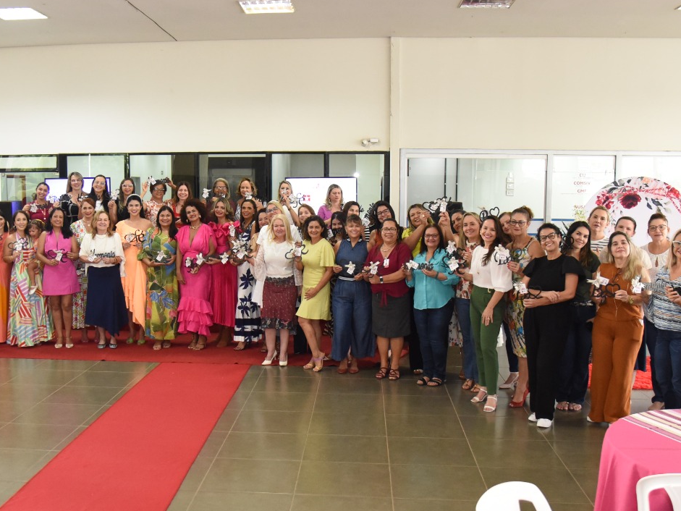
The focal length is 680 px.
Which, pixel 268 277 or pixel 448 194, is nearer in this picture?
pixel 268 277

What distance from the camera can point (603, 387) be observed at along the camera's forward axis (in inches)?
207

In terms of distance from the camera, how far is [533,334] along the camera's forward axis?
17.5 feet

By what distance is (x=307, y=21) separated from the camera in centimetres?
838

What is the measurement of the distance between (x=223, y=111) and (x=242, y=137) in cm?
45

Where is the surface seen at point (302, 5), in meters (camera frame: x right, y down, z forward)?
(-0.43, -2.81, 7.72)

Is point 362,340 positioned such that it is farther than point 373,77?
No

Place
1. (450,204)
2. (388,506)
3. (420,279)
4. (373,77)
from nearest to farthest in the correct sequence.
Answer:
(388,506) → (420,279) → (450,204) → (373,77)

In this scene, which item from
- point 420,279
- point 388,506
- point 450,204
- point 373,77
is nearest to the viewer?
point 388,506

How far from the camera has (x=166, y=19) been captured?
321 inches

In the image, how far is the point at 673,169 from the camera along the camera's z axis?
9.63 metres

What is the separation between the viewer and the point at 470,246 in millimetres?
6097

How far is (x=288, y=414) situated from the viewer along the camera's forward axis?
5.43 m

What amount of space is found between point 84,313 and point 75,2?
3.53 m

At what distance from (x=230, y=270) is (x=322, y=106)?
9.71 ft

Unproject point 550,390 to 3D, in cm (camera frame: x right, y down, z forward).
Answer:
(155, 100, 522)

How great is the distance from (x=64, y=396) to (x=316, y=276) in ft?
8.44

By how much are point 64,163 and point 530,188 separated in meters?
6.52

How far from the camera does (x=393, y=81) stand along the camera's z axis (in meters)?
9.30

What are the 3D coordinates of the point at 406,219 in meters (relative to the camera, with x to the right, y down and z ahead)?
(0.91, -0.50, 9.72)

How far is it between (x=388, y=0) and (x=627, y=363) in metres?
4.61

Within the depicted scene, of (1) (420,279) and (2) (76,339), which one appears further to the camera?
(2) (76,339)

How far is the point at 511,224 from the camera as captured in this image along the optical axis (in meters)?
5.67
